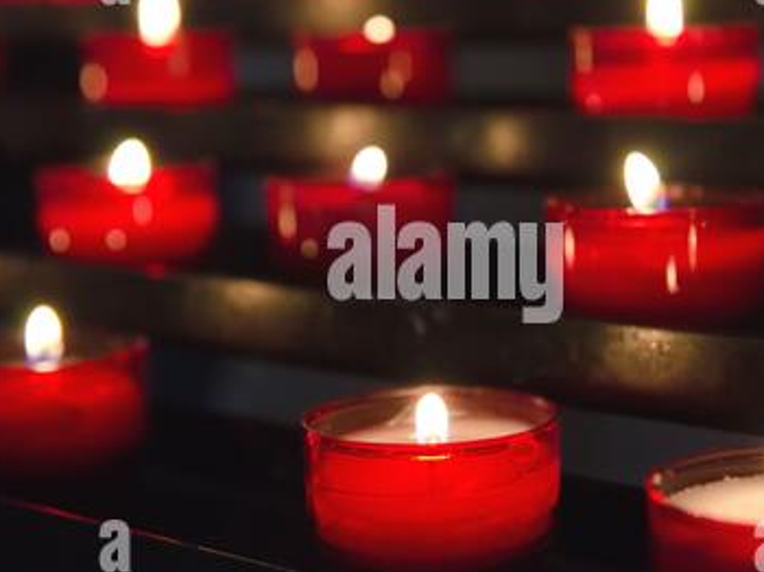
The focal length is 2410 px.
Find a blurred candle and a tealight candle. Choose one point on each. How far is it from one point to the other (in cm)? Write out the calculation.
Blurred candle: at (664, 249), depth: about 51.9 cm
Tealight candle: at (433, 477), depth: about 48.6 cm
Offset across the image: about 6.8 cm
Depth offset = 51.9 - 48.6 = 3.3 cm
Straight-line distance = sqrt(offset across the image^2 + depth offset^2) = sqrt(6.8^2 + 3.3^2) = 7.6 cm
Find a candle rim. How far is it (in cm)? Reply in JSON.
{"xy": [411, 398], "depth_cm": 53.1}
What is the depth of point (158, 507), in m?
0.554
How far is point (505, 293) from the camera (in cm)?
56.7
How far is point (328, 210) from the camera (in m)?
0.575
